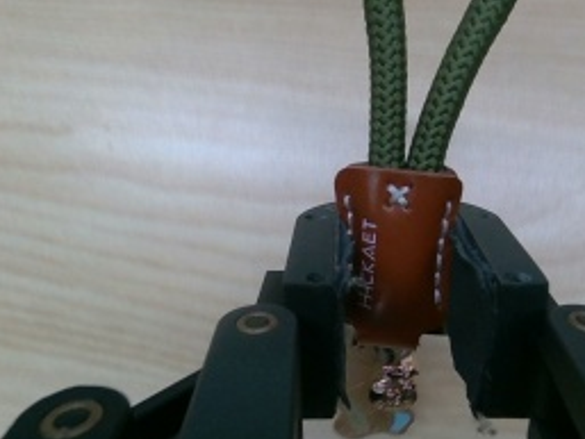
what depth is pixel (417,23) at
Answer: It's about 0.18 m away.
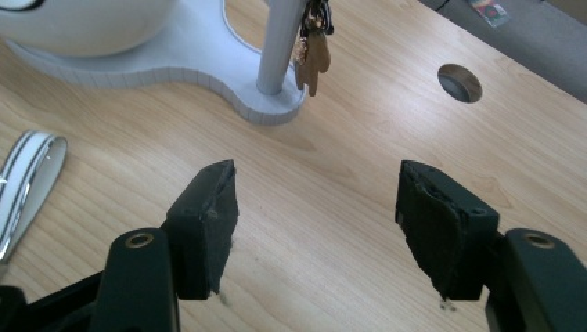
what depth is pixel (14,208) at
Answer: It's about 0.16 m away.
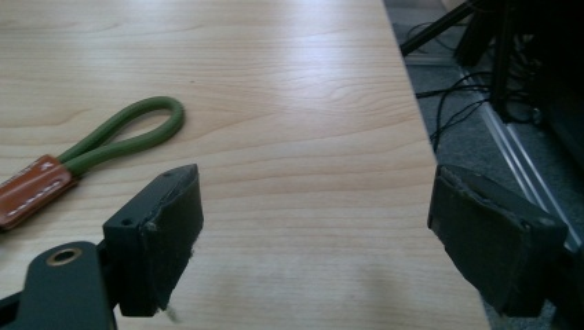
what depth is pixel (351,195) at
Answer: It's about 0.14 m away.
